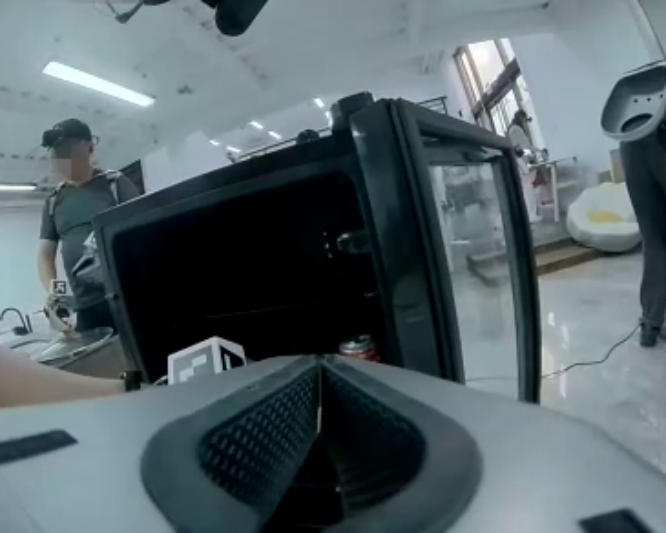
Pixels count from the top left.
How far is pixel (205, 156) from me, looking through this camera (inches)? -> ~146.8 in.
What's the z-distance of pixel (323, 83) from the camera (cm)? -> ~295.4 cm.
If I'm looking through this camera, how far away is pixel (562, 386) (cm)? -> ~119.7 cm.
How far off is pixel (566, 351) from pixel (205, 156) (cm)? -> ~464.4 cm.
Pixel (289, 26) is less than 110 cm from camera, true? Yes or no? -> No.
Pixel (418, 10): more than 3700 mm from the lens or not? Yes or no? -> No.
